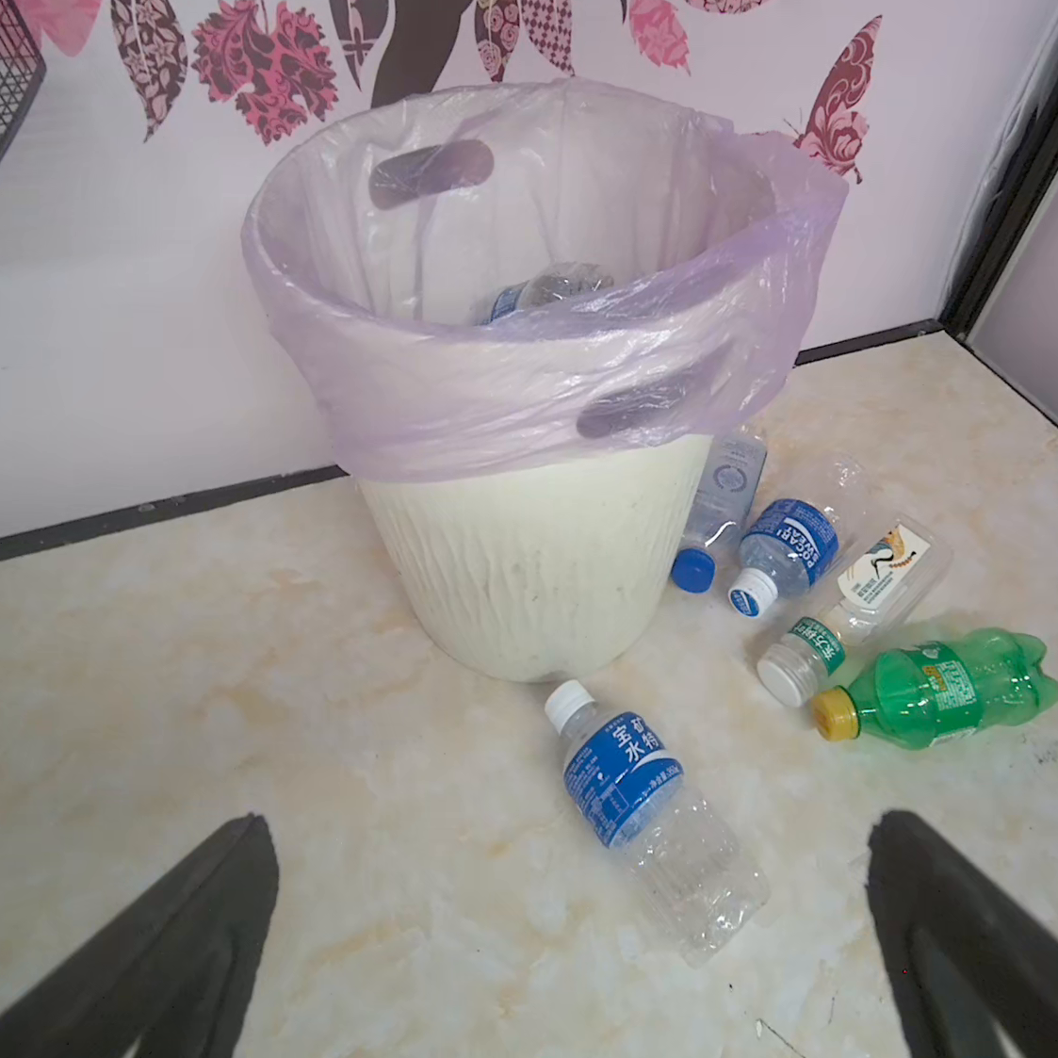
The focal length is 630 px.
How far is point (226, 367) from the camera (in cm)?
54.3
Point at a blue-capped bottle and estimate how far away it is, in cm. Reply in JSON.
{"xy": [790, 546], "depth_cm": 47.5}
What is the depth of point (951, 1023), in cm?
7.9
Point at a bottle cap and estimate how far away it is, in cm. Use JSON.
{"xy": [753, 594], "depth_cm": 46.9}
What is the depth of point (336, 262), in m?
0.384
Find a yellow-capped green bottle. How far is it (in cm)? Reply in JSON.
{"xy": [935, 691], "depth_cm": 40.6}
